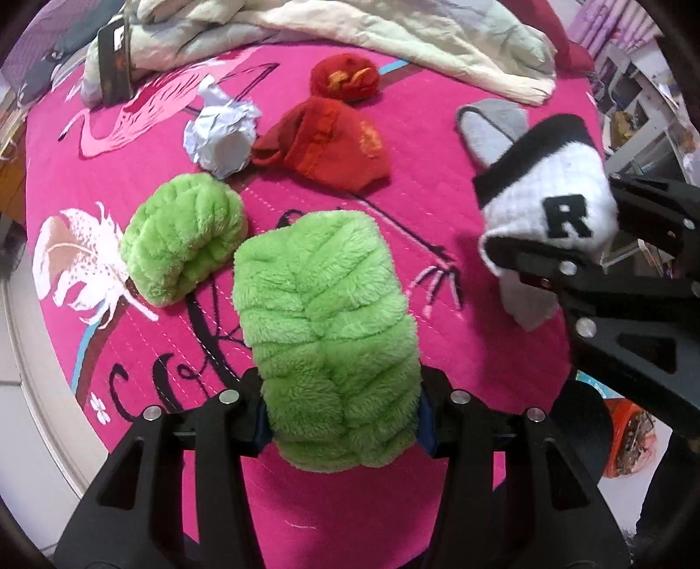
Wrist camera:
Is the spot at <239, 146> more than 0.3m from where the picture was taken? no
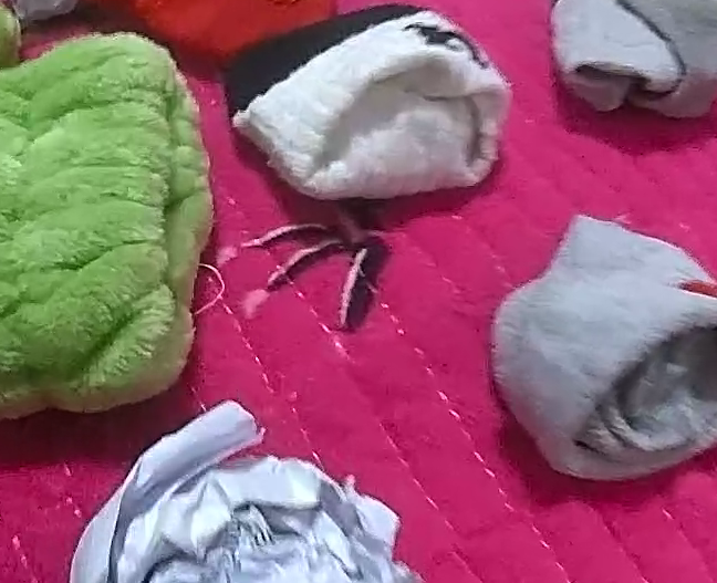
Is the spot at <131, 135> more than 0.1m from where the picture was taken? yes
